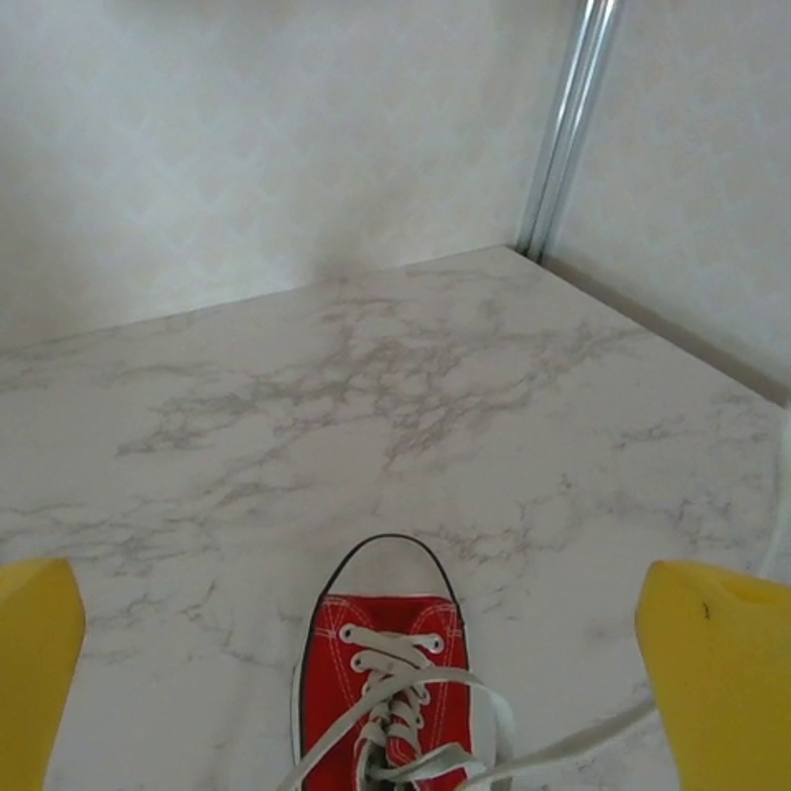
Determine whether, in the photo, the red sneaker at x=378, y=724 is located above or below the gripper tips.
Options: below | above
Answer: below
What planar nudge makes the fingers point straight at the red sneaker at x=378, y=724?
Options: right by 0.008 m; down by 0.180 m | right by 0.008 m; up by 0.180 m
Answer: right by 0.008 m; down by 0.180 m
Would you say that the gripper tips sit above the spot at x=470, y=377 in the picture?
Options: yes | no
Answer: no
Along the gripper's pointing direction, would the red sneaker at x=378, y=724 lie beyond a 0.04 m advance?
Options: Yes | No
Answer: Yes
